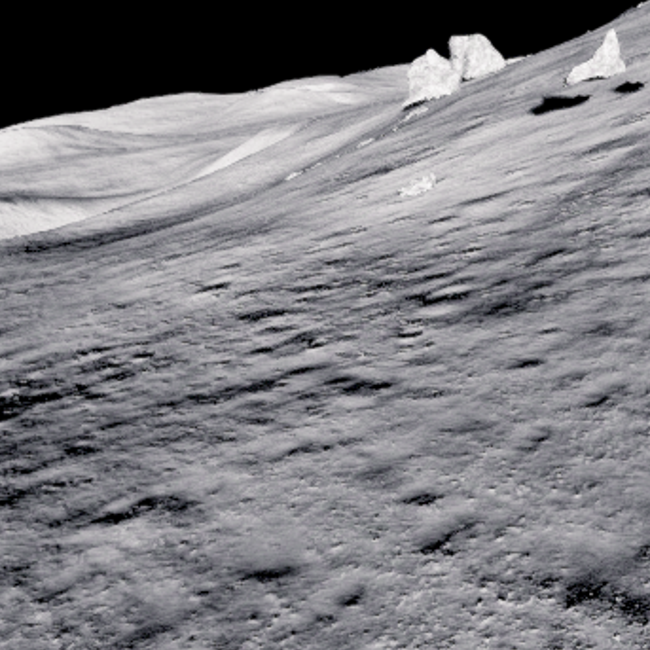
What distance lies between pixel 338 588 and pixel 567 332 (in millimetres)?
7688

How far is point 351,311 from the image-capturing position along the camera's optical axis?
59.0 ft

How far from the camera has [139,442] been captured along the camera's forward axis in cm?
1395

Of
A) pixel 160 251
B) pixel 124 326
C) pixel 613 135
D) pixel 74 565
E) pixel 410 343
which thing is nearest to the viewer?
pixel 74 565

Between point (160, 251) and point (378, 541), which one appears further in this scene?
point (160, 251)

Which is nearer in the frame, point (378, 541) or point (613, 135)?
point (378, 541)

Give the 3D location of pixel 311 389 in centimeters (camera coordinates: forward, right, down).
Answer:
(1401, -25, 146)

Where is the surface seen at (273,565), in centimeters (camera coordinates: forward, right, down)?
(885, -69, 343)

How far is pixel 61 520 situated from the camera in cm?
1168

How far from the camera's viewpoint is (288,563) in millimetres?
8798

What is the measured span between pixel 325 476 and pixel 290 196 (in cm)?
3261

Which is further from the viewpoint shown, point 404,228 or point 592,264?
point 404,228

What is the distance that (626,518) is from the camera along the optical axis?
25.0ft

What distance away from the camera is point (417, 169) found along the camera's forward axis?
112 ft

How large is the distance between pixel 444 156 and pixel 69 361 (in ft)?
75.6

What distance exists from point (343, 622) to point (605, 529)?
138 inches

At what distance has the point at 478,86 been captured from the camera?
6805 centimetres

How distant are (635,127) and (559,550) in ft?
78.3

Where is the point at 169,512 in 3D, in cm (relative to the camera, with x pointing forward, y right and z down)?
(1093, -265, 325)

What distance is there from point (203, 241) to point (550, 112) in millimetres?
21888

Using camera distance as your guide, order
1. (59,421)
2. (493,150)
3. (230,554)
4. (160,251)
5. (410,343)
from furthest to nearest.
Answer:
(160,251) → (493,150) → (59,421) → (410,343) → (230,554)

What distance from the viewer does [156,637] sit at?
8.20 meters

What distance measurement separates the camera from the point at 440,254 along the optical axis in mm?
20326
